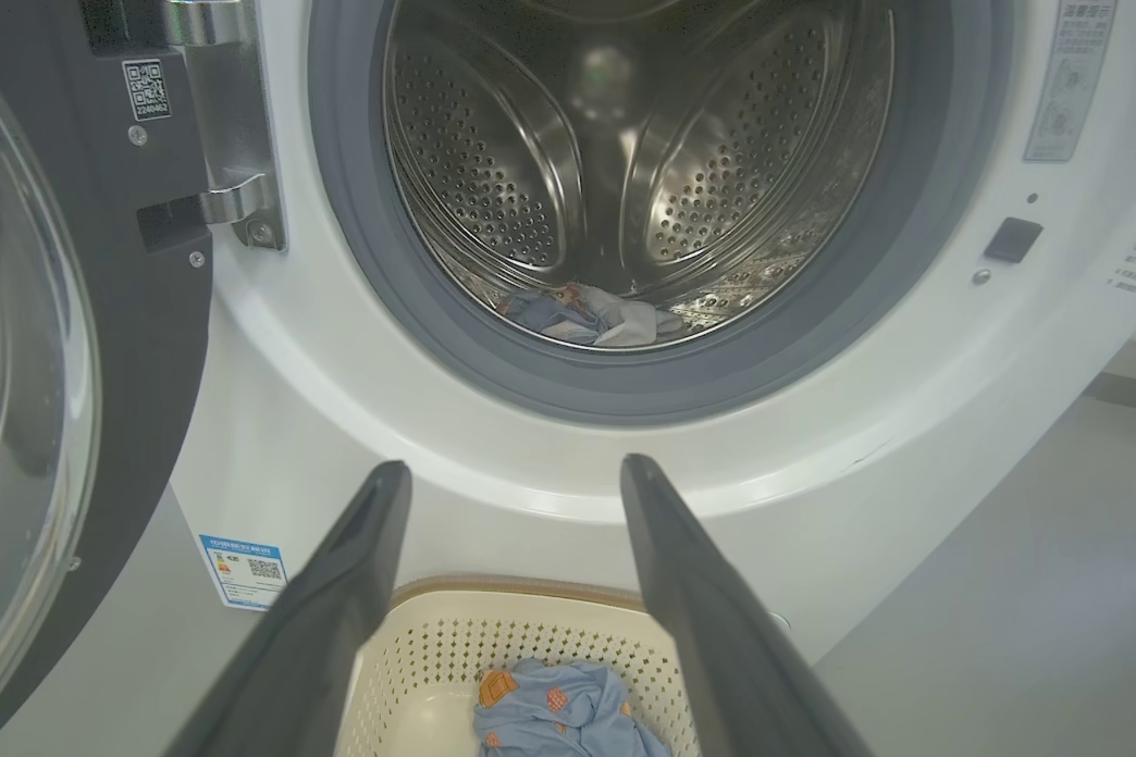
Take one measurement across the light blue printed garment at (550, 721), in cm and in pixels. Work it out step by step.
True size ≈ 13.0 cm
Edge pixels: (473, 721), (634, 721)
Size in pixels = 634 - 473 = 161 px
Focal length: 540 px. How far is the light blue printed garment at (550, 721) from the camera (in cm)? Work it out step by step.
Depth = focal length · true size / size in pixels = 540 · 13.0 / 161 = 43.6 cm
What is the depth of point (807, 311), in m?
0.317
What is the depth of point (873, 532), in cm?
37.9
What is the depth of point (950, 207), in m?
0.257
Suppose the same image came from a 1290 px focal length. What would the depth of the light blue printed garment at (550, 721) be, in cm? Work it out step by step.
Depth = focal length · true size / size in pixels = 1290 · 13.0 / 161 = 104.2 cm
